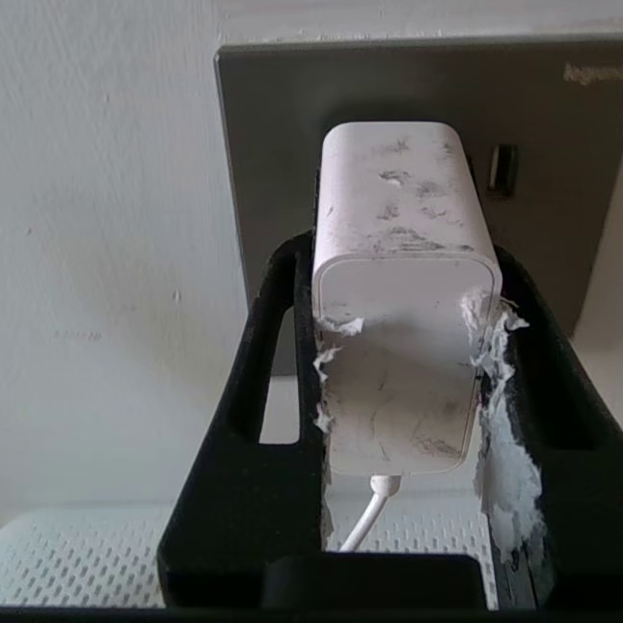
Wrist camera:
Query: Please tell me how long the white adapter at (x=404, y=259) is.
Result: approx. 2.7 inches
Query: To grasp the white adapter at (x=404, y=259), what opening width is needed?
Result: approx. 1.2 inches
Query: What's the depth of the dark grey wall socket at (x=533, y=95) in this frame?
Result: approx. 5.2 inches
